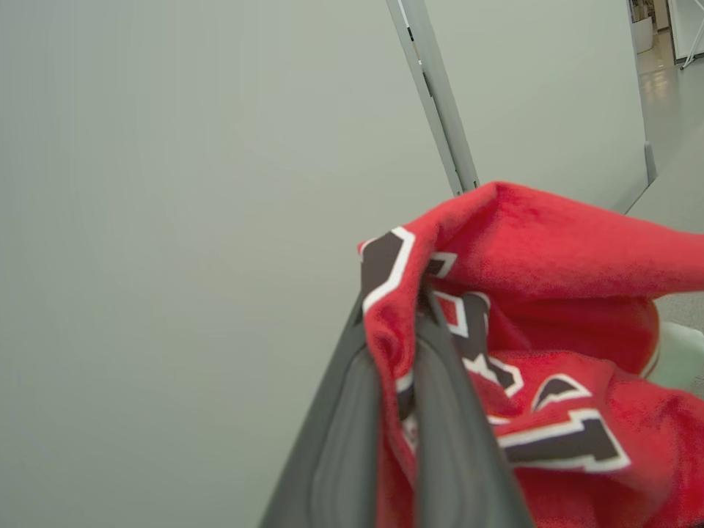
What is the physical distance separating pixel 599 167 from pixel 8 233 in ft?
4.360

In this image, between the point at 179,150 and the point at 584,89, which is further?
the point at 584,89

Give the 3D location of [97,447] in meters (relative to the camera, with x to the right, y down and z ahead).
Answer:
(-0.305, 0.221, 0.450)

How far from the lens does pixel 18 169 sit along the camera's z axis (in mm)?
369

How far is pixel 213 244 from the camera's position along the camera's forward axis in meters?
0.487

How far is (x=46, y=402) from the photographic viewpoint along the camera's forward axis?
0.415 meters

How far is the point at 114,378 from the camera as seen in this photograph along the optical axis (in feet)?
1.470

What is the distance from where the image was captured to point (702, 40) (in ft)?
8.676

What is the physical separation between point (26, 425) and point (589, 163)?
131.3 cm

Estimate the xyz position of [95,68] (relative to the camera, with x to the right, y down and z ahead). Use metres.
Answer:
(-0.275, -0.210, 0.389)

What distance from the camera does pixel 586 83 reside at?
3.057ft

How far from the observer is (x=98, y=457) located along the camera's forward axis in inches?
17.81

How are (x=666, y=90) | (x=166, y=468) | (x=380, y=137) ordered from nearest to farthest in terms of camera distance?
1. (x=166, y=468)
2. (x=380, y=137)
3. (x=666, y=90)

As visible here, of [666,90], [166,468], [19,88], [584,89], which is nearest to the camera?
[19,88]

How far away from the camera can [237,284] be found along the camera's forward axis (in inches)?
20.14

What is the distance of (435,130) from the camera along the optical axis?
0.675m

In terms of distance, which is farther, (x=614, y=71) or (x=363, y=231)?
(x=614, y=71)

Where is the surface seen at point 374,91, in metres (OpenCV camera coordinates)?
(0.039, -0.292, 0.587)

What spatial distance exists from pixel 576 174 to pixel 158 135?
102.9 cm

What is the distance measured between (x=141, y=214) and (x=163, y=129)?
0.341 ft

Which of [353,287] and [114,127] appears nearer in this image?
[114,127]

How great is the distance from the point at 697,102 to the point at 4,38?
3489 millimetres

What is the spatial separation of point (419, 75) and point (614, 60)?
2.763ft
